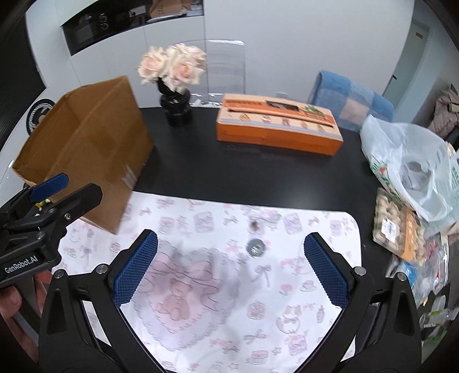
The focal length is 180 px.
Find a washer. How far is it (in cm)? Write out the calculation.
Location: (256, 247)
Edge pixels: (251, 256), (260, 239)
Apparent size = √((260 − 251)² + (256 − 239)²) = 19 px
True size ≈ 3.8 cm
Depth = focal length × true size / apparent size = 180 × 3.8 / 19 = 36.0 cm
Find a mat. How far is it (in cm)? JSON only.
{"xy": [229, 316], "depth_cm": 26.1}
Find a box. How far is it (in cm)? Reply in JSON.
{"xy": [86, 143], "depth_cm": 21.7}
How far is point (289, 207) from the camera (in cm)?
37.7
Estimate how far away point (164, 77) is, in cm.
32.8
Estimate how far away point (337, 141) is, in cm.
40.7
